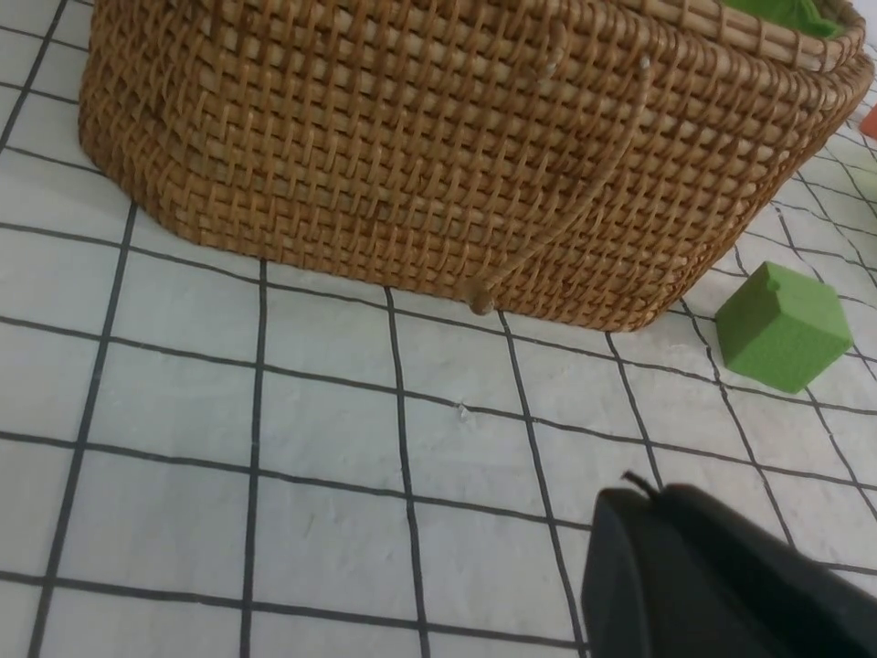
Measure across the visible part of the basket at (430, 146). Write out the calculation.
Actual size ≈ 24.2 cm
Edge pixels: (96, 165), (801, 165)
Size in pixels = 801 - 96 = 705 px
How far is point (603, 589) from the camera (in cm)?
10.8
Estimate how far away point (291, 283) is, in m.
0.296
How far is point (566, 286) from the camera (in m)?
0.305
